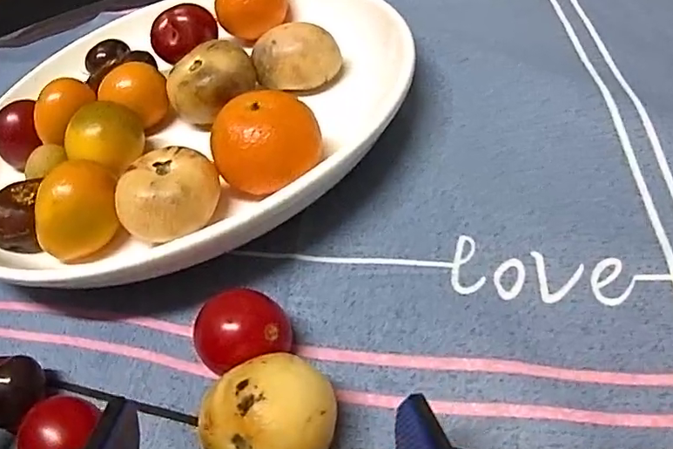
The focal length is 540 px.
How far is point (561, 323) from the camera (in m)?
0.151
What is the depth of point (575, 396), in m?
0.135
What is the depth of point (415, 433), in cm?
10.7
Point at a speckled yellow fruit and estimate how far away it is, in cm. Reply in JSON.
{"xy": [268, 419], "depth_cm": 12.7}
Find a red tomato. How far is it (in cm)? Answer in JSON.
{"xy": [239, 325], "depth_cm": 15.8}
